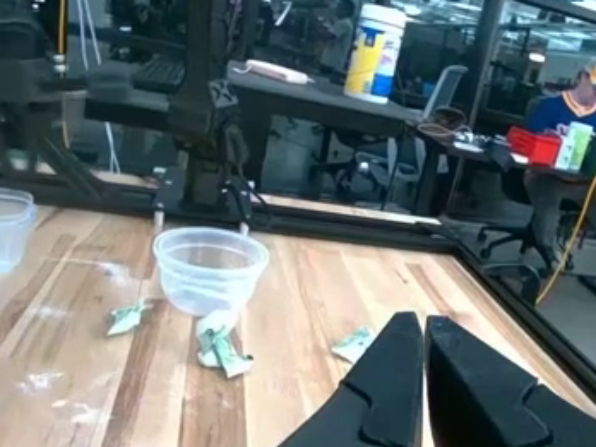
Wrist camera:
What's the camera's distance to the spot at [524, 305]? Roughly 61.6 centimetres
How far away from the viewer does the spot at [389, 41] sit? Roughly 125.9 centimetres
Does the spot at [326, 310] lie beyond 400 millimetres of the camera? Yep
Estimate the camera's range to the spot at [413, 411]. Roughly 6.5 centimetres
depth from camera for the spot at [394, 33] Roughly 125.7 centimetres
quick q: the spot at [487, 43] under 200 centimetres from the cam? Nope
